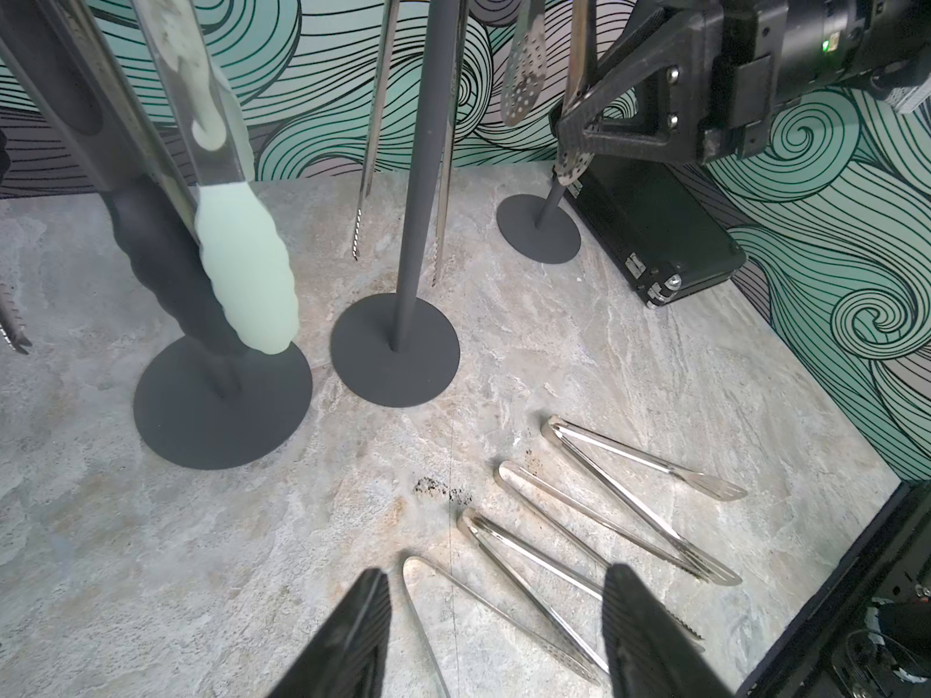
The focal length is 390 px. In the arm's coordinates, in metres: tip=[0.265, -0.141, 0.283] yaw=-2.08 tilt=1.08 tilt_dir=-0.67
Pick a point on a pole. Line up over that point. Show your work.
Pole: at (439, 59)
Going straight down, the gripper lands at: (401, 617)
Error right in the image ≈ -0.032 m, ignoring height (the point only appears right of the landing spot because of the viewpoint)
Error up in the image ≈ 0.225 m
Image right, in the arm's axes = (cos(yaw), sin(yaw)) = (cos(-2.08), sin(-2.08)) = (-0.487, -0.873)
Image up, in the arm's axes = (-sin(yaw), cos(yaw)) = (0.873, -0.487)
Move = error right * image right + error up * image up = -0.032 * (-0.487, -0.873) + 0.225 * (0.873, -0.487) = (0.212, -0.082) m
Target = tip + move = (0.265, -0.141) + (0.212, -0.082) = (0.477, -0.223) m
Distance to move = sqrt(0.212^2 + (-0.082)^2) = 0.227 m
Lined up already (within 0.02 m)? 0.227 >= 0.02, so no
